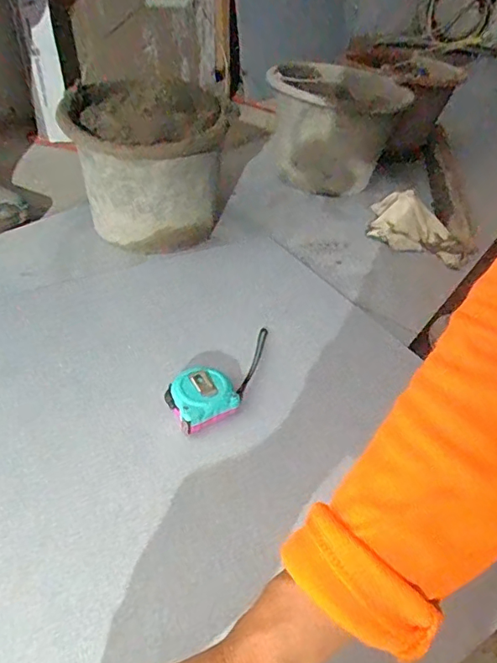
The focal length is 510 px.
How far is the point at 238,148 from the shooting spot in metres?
1.232

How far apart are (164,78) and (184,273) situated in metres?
0.937

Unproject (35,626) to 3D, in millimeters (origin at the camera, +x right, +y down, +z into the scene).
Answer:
(-158, 219, 374)

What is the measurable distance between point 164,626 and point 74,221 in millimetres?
706

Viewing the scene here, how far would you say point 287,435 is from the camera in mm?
540

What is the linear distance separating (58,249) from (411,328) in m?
0.555

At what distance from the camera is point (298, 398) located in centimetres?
57.9

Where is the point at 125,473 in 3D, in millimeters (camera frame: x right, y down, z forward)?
(-116, 134, 476)

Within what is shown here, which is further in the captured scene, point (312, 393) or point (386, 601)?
point (312, 393)

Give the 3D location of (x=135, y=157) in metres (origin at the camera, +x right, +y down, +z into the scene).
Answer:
(-0.149, -0.229, 0.673)

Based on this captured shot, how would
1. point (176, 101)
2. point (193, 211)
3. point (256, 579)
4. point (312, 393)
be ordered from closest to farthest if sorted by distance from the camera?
point (256, 579)
point (312, 393)
point (193, 211)
point (176, 101)

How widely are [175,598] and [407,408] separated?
0.247 metres

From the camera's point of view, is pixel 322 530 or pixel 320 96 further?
pixel 320 96

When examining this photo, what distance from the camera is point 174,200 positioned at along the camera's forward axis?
0.749m

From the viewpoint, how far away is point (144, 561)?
416mm

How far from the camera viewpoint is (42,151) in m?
1.223

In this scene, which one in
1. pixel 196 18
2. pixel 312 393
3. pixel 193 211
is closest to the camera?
pixel 312 393

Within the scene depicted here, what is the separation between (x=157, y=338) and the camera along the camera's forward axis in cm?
66.8

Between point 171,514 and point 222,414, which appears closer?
point 171,514

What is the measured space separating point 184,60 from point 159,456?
1329 millimetres

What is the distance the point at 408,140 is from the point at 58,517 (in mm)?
1064

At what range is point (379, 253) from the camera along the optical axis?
0.889 m

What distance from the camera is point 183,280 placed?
30.19 inches
